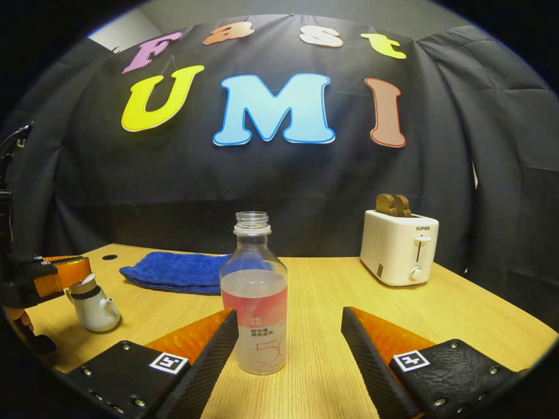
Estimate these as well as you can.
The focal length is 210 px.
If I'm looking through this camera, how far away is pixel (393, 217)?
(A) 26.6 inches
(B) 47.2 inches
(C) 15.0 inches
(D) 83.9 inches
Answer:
C
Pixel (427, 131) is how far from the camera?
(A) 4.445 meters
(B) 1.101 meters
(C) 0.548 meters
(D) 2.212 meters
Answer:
C
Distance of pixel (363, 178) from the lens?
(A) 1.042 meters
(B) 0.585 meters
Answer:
B
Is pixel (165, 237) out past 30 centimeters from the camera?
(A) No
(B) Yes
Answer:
B
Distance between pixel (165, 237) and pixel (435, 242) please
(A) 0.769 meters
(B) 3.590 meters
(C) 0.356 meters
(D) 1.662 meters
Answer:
A
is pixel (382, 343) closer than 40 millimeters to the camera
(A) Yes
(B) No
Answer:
B
